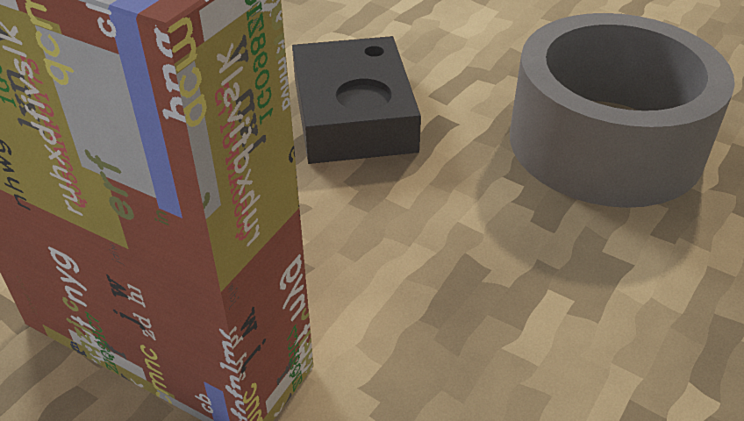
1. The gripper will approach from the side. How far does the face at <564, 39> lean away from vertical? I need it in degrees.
0
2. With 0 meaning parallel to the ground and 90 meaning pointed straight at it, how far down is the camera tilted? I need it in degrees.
43
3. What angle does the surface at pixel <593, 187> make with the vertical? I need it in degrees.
0
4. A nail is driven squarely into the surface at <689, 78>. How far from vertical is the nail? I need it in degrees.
90
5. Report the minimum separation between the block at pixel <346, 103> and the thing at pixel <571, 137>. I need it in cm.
4.8
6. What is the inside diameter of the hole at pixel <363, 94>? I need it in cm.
2.9
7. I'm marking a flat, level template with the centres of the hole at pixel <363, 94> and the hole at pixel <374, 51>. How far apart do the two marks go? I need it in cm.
4.2
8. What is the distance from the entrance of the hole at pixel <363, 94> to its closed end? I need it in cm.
0.4
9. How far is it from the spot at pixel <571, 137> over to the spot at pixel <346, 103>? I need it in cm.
11.6
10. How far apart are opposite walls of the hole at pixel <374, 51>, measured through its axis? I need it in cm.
1.1
